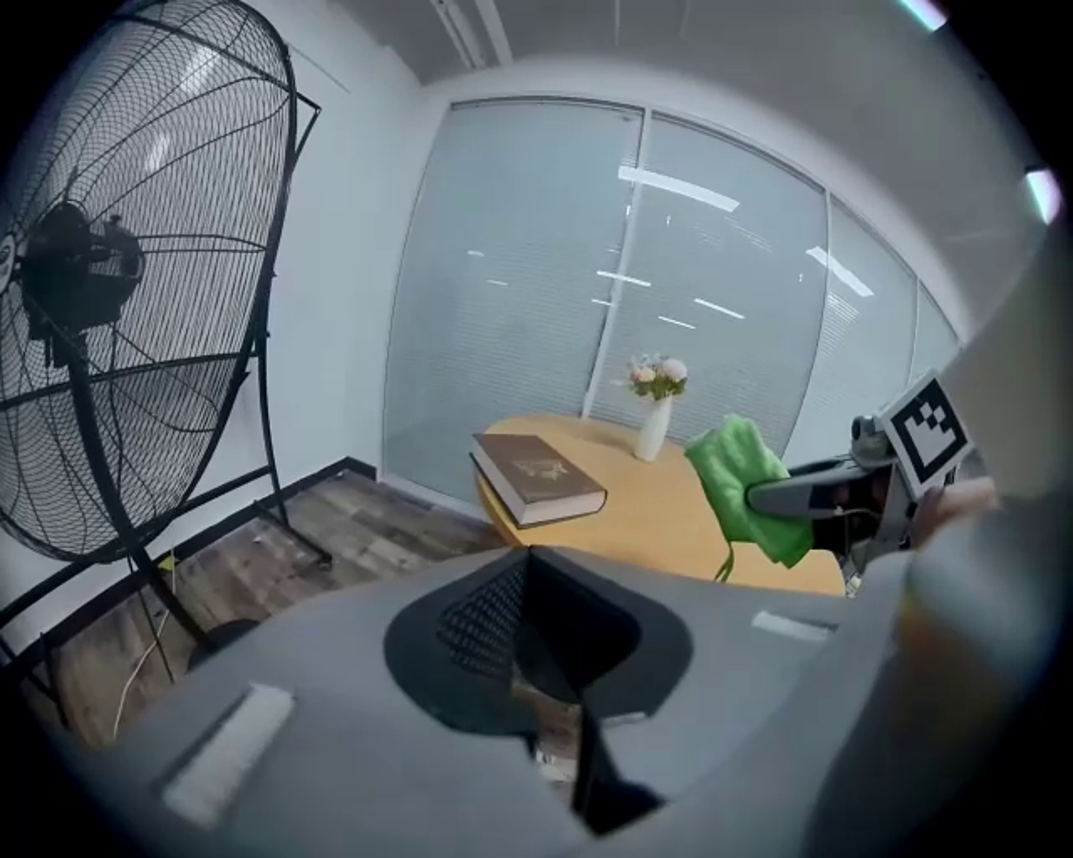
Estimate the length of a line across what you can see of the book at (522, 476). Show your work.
Real span ≈ 22.3 cm
Edges: (473, 438), (574, 517)
Span in the image = √((574 - 473)² + (517 - 438)²) = 128 px
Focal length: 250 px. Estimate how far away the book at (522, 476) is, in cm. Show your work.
Depth = focal length · real span / span in the image = 250 · 22.3 / 128 = 43.6 cm
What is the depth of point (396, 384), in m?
1.305
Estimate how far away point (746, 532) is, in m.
0.181
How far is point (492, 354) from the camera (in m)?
1.173
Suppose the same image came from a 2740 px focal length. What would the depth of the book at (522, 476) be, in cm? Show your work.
Depth = focal length · real span / span in the image = 2740 · 22.3 / 128 = 477.4 cm
